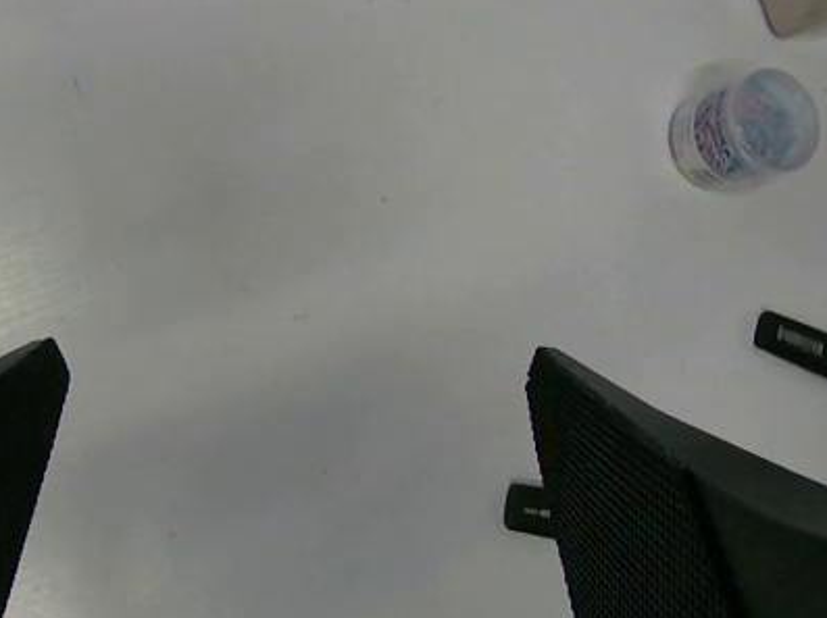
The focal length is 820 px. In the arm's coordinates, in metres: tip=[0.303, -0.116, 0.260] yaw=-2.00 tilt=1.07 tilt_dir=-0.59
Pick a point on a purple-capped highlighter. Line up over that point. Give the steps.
Purple-capped highlighter: pixel (788, 340)
Spot straight below the gripper: (170, 383)
Gap right in the picture ≈ 0.359 m
Gap up in the picture ≈ 0.030 m
Picture right, in the arm's axes = (cos(yaw), sin(yaw)) = (cos(-2.00), sin(-2.00)) = (-0.416, -0.909)
Picture up, in the arm's axes = (-sin(yaw), cos(yaw)) = (0.909, -0.416)
Move = gap right × picture right + gap up × picture up = 0.359 × (-0.416, -0.909) + 0.030 × (0.909, -0.416) = (-0.122, -0.339) m
Goal = tip + move = (0.303, -0.116) + (-0.122, -0.339) = (0.181, -0.455) m
Length of the move = √((-0.122)² + (-0.339)²) = 0.360 m
Lined up before moving (within 0.02 m)? 0.360 ≥ 0.02, so no
